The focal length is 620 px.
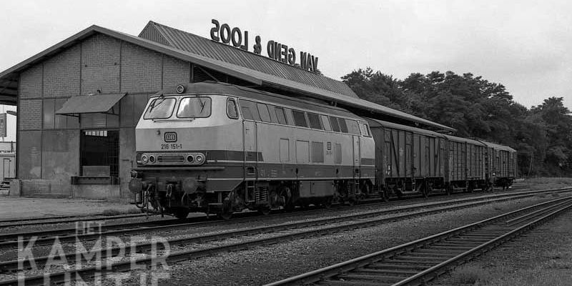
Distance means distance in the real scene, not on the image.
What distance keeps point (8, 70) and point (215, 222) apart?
20265 millimetres

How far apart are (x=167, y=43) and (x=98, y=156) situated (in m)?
7.80

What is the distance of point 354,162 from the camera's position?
2314 cm

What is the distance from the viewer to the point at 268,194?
1805 centimetres

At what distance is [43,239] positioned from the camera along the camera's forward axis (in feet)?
40.4

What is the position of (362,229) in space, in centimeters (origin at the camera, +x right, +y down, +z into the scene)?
(202, 226, 1634)

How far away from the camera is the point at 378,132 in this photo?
2717 centimetres

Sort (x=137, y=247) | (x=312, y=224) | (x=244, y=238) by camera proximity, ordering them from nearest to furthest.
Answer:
(x=137, y=247)
(x=244, y=238)
(x=312, y=224)

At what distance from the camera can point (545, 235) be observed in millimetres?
15188

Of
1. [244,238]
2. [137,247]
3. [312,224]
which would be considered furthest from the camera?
[312,224]

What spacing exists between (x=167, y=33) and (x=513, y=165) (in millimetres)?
32225

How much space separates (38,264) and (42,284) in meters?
1.51

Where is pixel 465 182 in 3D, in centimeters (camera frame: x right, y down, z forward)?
(1175, 260, 4078)

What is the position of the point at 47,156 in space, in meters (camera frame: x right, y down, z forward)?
(-11.91, 0.70, 31.05)

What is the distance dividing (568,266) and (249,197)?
874cm

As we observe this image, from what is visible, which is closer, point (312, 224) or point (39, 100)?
point (312, 224)

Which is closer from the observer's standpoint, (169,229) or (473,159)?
(169,229)

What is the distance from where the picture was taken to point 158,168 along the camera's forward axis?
15.8 metres

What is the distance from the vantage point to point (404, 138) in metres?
29.7

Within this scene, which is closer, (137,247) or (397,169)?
(137,247)

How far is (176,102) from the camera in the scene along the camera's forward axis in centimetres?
1625

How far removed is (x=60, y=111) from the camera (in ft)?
95.2

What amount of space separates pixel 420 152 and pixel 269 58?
48.8ft
